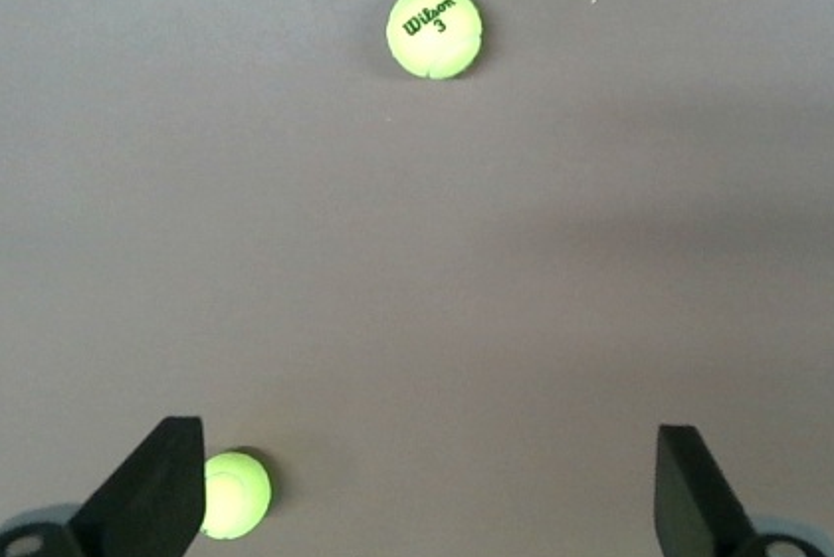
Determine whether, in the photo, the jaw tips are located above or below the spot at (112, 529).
The jaw tips appear above the spot at (112, 529) in the photo.
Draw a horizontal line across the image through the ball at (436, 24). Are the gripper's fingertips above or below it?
The gripper's fingertips appear below the ball at (436, 24) in the image.
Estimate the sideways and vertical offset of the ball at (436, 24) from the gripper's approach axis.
You'd move 20mm to the left and 135mm up.
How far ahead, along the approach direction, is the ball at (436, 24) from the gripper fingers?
384mm in the pointing direction.
